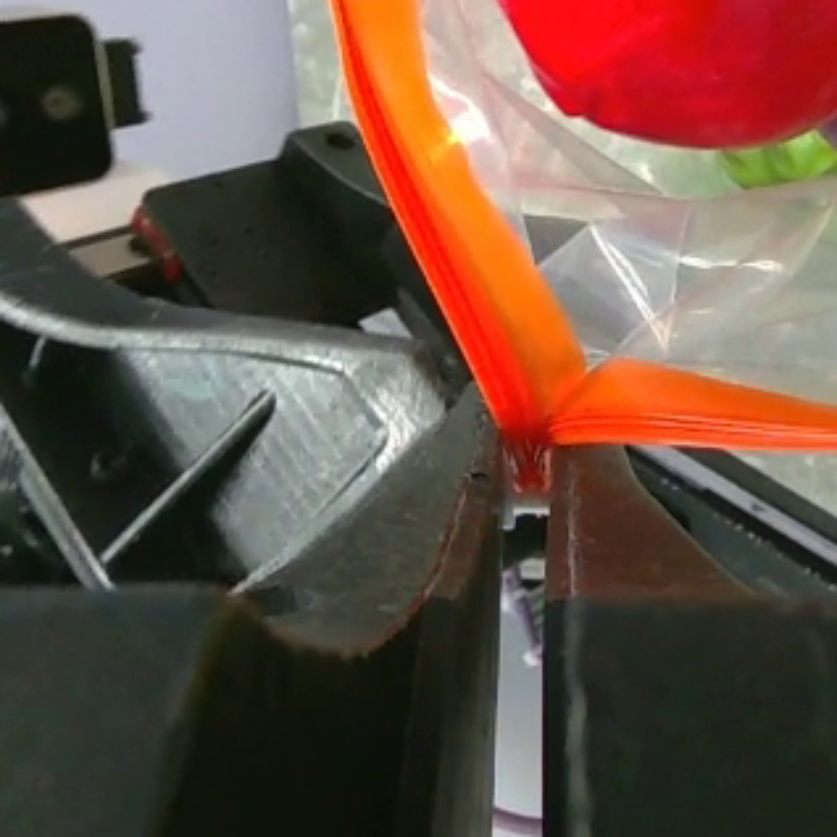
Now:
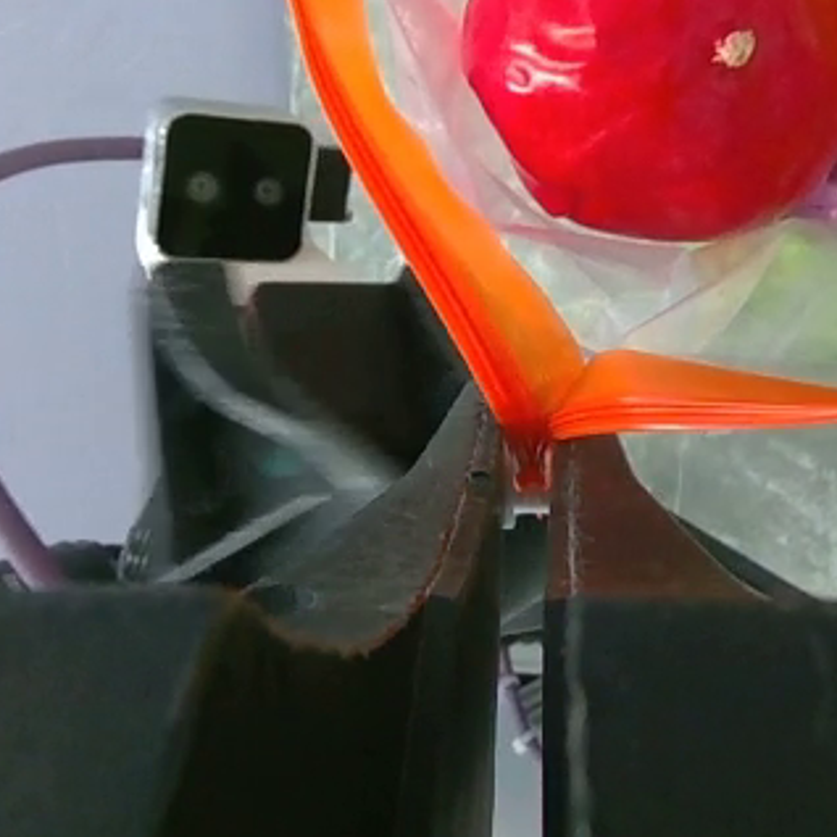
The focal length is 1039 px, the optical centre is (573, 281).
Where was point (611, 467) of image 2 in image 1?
on the gripper
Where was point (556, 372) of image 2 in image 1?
moved
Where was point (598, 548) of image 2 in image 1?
on the gripper
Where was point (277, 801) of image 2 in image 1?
on the gripper
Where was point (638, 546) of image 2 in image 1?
on the gripper
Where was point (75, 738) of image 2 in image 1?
on the gripper
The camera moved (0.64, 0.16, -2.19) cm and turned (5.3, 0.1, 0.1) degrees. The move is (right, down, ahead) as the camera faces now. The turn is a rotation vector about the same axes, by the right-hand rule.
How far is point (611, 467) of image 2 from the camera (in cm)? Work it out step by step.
Match in image 1: it moves with the camera, so can't triangulate
Estimated depth: about 11.0 cm
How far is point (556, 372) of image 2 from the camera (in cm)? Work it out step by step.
Match in image 1: it moved, so can't triangulate
Estimated depth: about 14.7 cm
